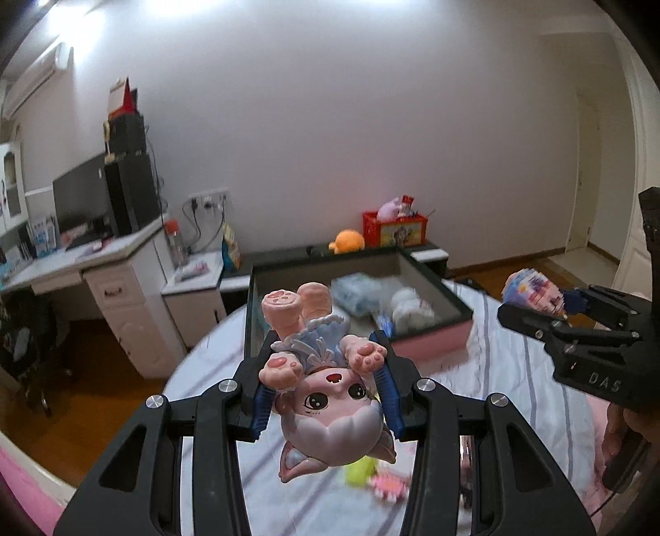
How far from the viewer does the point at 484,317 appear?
34.2cm

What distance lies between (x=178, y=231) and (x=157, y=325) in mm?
520

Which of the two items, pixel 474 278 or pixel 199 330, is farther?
pixel 474 278

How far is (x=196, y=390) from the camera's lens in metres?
0.26

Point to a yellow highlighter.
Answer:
(361,471)

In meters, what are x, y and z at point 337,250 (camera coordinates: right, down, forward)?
(0.067, -0.102, 1.244)

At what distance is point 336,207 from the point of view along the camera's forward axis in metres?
1.41

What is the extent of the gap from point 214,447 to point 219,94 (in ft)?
4.75

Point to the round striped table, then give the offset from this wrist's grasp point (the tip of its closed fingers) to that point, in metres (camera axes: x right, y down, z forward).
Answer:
(507,371), offset (0.234, 0.092, 0.113)

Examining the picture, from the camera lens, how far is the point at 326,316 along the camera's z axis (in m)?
0.10

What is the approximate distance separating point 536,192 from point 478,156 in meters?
0.89

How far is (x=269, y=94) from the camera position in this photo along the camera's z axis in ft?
3.47

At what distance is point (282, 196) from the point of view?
4.342 ft

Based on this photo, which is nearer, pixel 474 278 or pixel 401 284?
pixel 401 284

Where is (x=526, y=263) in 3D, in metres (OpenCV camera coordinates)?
(1.998, -0.079, 1.917)

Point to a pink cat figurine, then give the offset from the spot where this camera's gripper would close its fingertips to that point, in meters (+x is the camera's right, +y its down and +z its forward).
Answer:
(330, 396), offset (0.002, 0.008, -0.050)

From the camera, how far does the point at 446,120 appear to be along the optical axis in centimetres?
127.2

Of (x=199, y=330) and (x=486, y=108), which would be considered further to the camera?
(x=486, y=108)

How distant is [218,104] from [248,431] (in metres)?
1.43

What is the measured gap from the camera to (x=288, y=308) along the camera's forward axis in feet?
0.33

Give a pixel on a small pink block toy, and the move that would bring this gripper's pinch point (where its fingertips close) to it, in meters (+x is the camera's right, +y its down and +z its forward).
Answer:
[387,486], offset (0.052, 0.139, 0.016)
